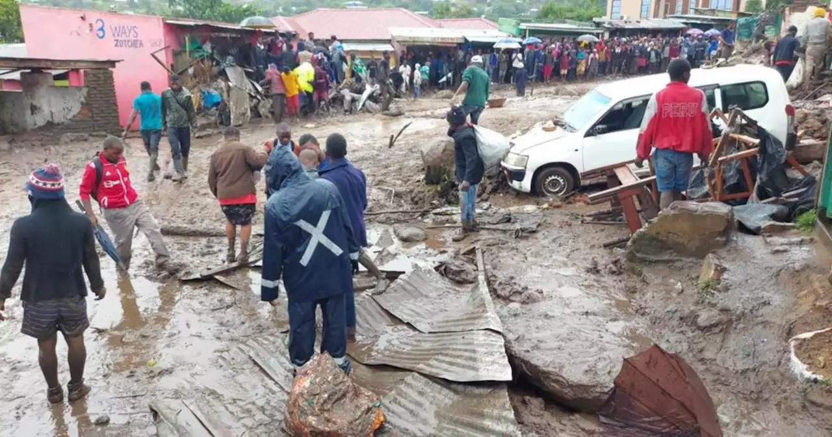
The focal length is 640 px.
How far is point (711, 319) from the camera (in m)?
4.980
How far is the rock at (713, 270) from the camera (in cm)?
550.0
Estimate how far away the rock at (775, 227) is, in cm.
604.3
